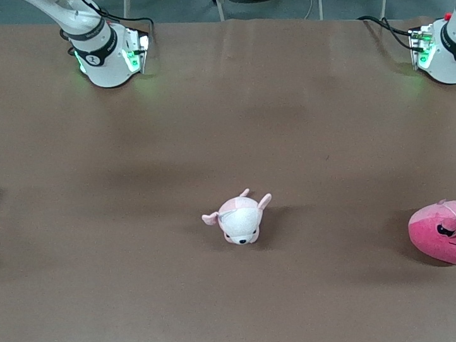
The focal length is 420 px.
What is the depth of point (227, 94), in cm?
127.5
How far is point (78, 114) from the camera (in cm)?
126.1
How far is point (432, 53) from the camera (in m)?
1.246
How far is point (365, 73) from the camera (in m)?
1.303
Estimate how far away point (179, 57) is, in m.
1.331
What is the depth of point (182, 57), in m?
1.336
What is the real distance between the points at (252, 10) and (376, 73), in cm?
145.1
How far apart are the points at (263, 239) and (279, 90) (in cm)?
47.7
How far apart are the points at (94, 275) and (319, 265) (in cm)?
59.0
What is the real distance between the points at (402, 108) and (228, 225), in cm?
66.7
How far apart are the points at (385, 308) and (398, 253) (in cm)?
14.9
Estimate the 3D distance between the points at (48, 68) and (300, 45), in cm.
80.7
